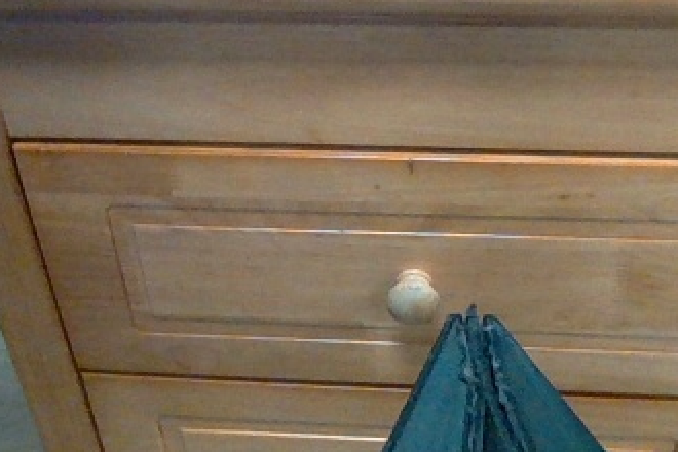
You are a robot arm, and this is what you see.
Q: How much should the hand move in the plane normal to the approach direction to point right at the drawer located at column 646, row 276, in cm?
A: 11.6 centimetres right; 17.8 centimetres down
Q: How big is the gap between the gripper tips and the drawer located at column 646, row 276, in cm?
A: approx. 31.5 centimetres
